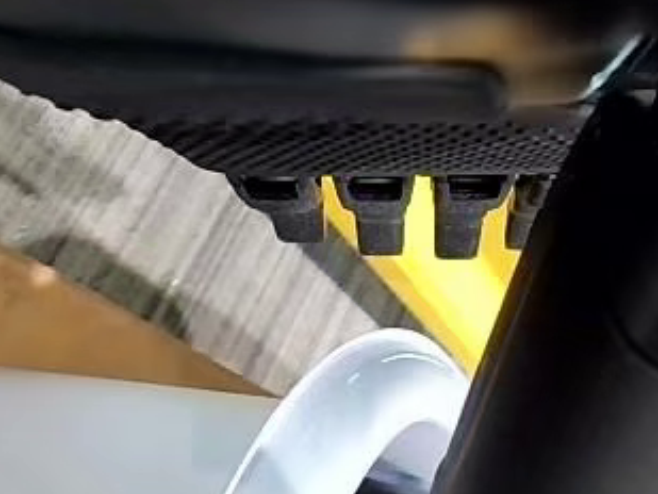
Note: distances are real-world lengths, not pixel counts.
**Distance of the point at x=201, y=333 relative to the point at x=124, y=103?**
around 25.6 inches

**Are the camera and the point at x=358, y=81 less than 1.1 inches apart? (yes/no)**
no

**The point at x=642, y=320 is how far from the camera?**
around 2.3 inches

**What is the distance between the camera and the point at x=7, y=222?**
around 22.3 inches

**Distance of the point at x=62, y=346 from the lens?**
around 18.1 inches

**From the point at x=7, y=222, how far is the point at x=62, y=346?**
around 6.2 inches

**Calculate the distance from the point at x=358, y=81 to the point at x=642, y=320.**
around 1.4 inches

**How far does the camera sit from the point at x=260, y=348?**
around 29.7 inches

